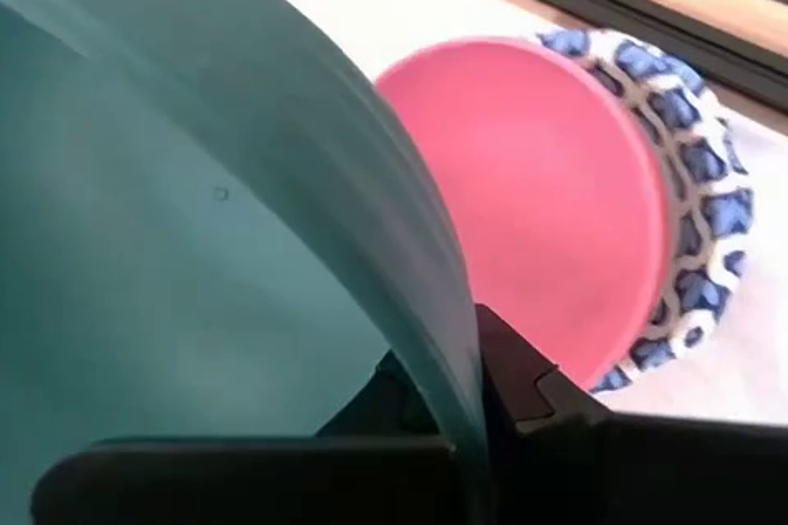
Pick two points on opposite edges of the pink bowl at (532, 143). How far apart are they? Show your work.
Actual size ≈ 13.0 cm
Edges: (477, 39), (622, 354)
Size in the image = sqrt((622 - 477)^2 + (354 - 39)^2) = 347 px
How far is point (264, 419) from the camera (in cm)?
14.7
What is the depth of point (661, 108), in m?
0.245
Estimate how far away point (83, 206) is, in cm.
13.7
